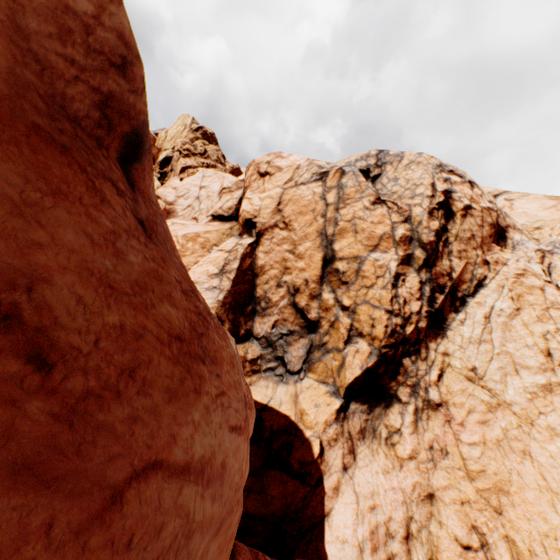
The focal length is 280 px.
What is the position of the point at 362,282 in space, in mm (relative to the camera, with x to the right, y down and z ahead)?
(5020, 133, 17000)

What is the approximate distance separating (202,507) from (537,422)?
67.7 feet

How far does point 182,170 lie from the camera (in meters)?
42.9

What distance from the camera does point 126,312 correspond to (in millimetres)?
2033

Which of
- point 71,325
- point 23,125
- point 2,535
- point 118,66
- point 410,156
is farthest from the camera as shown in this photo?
point 410,156

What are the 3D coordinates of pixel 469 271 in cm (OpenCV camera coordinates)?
(1242, -55, 1836)

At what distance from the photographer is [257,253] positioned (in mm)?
20344

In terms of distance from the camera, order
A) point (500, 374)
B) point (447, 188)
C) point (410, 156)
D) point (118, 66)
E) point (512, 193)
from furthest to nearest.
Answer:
point (512, 193) > point (410, 156) > point (447, 188) > point (500, 374) > point (118, 66)

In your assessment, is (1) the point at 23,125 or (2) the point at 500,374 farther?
(2) the point at 500,374

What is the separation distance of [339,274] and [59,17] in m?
16.8

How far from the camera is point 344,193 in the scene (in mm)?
18750

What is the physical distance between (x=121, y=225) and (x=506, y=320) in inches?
861

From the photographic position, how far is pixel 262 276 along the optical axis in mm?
20078

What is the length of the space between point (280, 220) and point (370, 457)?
15.5m

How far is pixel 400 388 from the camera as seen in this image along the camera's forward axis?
53.1 feet

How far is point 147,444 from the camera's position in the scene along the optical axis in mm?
1790

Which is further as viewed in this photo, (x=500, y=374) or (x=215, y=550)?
(x=500, y=374)

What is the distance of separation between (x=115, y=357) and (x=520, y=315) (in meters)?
22.7

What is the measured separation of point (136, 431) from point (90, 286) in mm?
967

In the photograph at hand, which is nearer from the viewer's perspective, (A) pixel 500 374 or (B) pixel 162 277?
(B) pixel 162 277

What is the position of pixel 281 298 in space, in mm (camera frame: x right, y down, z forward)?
(91, 1302, 19375)

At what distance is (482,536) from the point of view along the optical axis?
42.2ft

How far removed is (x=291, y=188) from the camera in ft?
67.9
